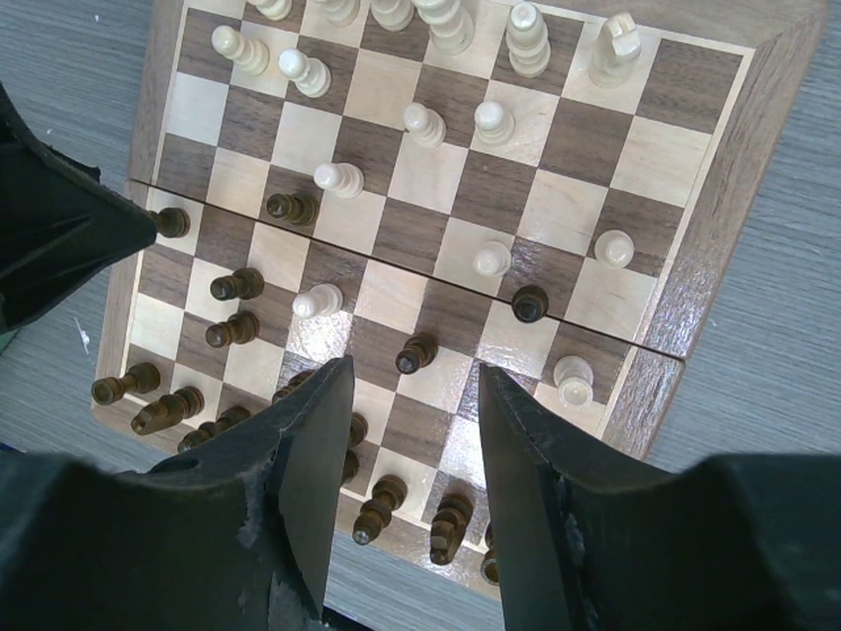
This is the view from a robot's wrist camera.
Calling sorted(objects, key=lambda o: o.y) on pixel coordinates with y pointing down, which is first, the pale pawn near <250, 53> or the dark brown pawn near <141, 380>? The pale pawn
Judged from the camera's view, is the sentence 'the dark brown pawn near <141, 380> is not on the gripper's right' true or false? True
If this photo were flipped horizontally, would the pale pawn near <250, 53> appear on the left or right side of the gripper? Right
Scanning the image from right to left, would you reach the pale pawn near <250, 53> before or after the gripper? After
